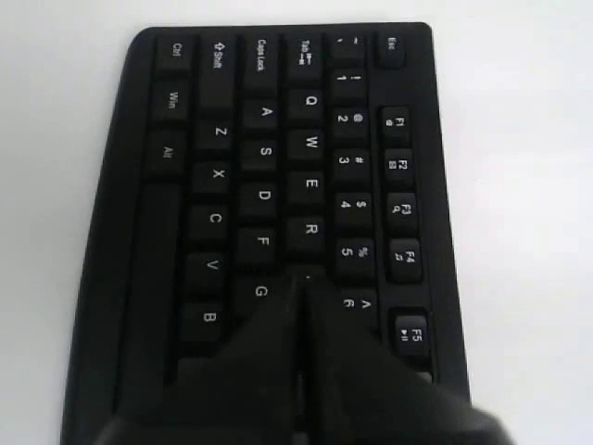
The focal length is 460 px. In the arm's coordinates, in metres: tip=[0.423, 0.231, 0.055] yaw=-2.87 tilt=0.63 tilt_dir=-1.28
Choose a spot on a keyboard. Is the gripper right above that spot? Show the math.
Keyboard: at (272, 152)
Where the gripper would land: (298, 332)
Gap right in the image ≈ -0.011 m
Gap up in the image ≈ 0.071 m
Image right, in the arm's axes = (cos(yaw), sin(yaw)) = (cos(-2.87), sin(-2.87)) = (-0.963, -0.268)
Image up, in the arm's axes = (-sin(yaw), cos(yaw)) = (0.268, -0.963)
Move = gap right · image right + gap up · image up = -0.011 · (-0.963, -0.268) + 0.071 · (0.268, -0.963) = (0.030, -0.065) m
New position = tip + move = (0.423, 0.231) + (0.030, -0.065) = (0.453, 0.166) m
Length of the move = √(0.030² + (-0.065)²) = 0.072 m
Lined up (within 0.02 m)? 0.072 ≥ 0.02, so no
